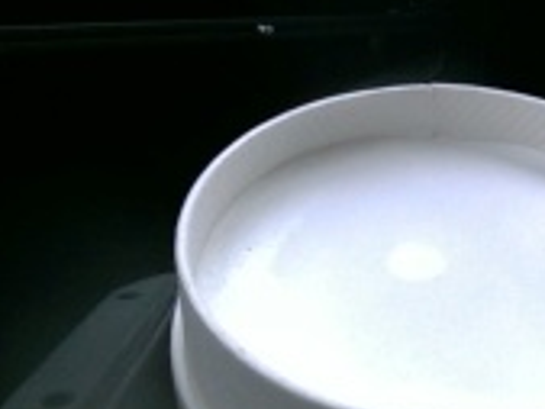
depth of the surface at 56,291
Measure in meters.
1.304 meters
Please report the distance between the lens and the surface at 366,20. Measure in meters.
1.399 meters
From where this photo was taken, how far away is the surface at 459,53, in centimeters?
142.4 centimeters
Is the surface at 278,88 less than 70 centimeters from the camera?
no
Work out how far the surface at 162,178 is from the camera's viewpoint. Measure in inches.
52.1 inches
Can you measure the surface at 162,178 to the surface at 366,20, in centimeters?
50.0 centimeters
